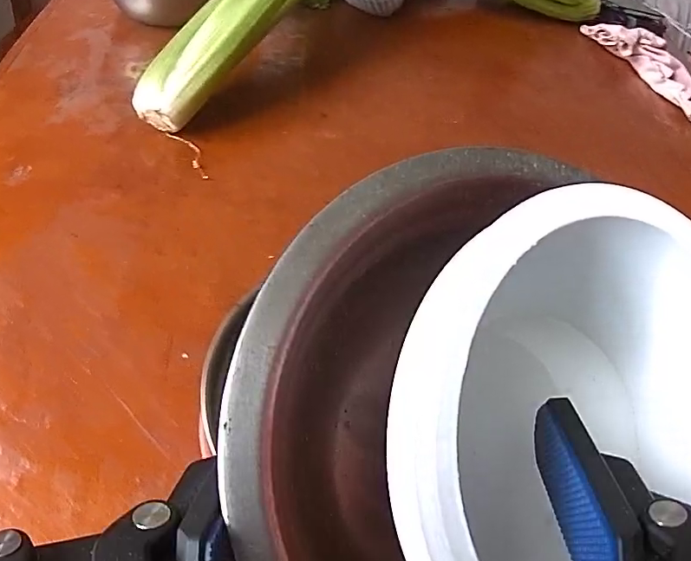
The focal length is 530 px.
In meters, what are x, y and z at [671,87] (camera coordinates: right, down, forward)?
(0.383, -0.234, 0.519)

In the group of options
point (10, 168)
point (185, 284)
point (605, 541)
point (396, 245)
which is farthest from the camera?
point (10, 168)

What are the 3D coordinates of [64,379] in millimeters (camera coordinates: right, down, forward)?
(-141, 49, 236)

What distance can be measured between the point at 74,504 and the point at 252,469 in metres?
0.17

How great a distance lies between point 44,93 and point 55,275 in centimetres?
18.0

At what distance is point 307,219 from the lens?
1.047ft

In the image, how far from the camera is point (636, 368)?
13.4cm

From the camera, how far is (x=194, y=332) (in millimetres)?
265

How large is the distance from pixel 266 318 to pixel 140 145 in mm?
283

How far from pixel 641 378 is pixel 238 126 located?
1.005 ft

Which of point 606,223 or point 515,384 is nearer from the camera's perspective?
point 606,223

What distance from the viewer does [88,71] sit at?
37.1 centimetres

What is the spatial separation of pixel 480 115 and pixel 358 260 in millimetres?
353

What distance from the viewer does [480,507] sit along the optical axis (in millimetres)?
120

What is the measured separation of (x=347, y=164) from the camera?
1.158 ft

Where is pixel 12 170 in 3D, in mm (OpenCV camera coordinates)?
(-226, -71, 302)

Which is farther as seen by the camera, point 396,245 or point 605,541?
point 396,245

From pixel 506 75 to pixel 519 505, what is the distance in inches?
17.31

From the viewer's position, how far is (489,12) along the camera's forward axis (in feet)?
1.80

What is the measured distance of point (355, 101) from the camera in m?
0.40

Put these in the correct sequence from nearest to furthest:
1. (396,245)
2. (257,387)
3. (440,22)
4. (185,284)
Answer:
1. (257,387)
2. (396,245)
3. (185,284)
4. (440,22)

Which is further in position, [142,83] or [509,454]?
[142,83]

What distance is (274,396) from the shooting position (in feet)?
0.30
